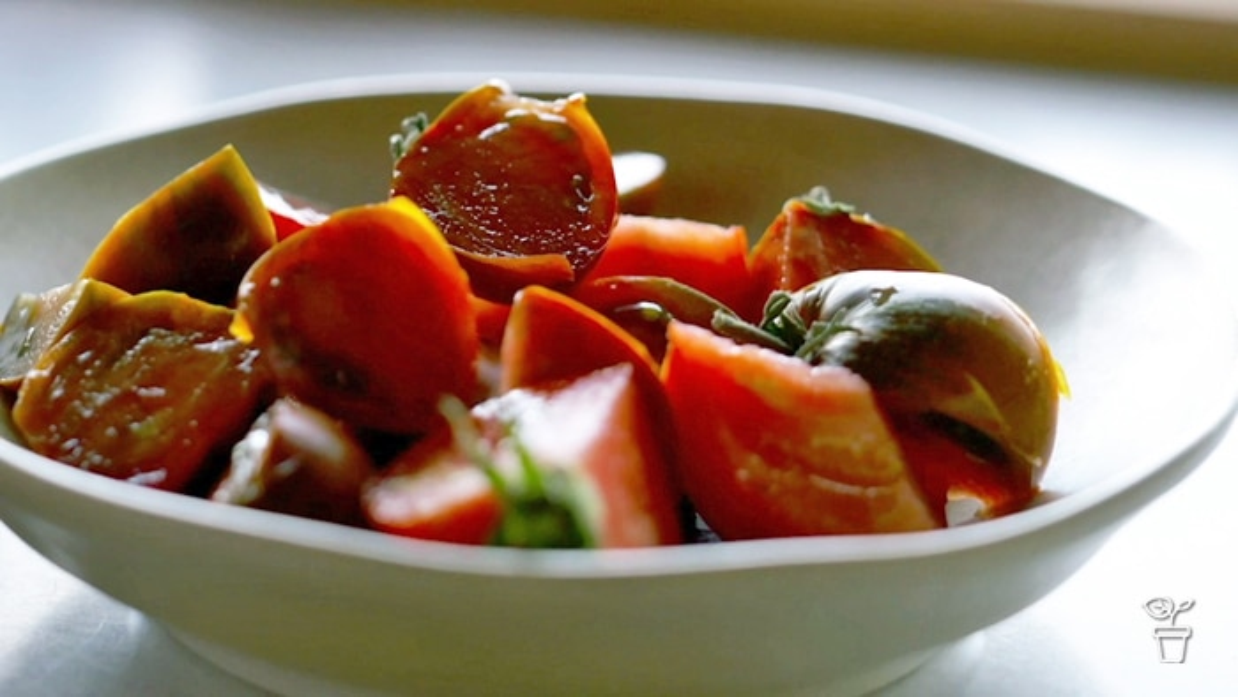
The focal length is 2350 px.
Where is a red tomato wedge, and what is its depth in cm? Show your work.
Pixel: (561, 453)
Edges: (363, 499), (660, 453)
Span in the image = sqrt((660 - 363)^2 + (499 - 453)^2) = 301 px
Actual span ≈ 4.8 cm
Distance from the camera = focal length * actual span / span in the image = 2350 * 4.8 / 301 = 37.5 cm
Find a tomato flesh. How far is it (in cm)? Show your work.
Pixel: (784, 443)
Edges: (664, 372), (929, 528)
Span in the image = sqrt((929 - 664)^2 + (528 - 372)^2) = 308 px
Actual span ≈ 5.0 cm
Distance from the camera = focal length * actual span / span in the image = 2350 * 5.0 / 308 = 38.1 cm
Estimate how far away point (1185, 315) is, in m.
0.45
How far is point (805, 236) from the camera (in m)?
0.46
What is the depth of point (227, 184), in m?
0.44
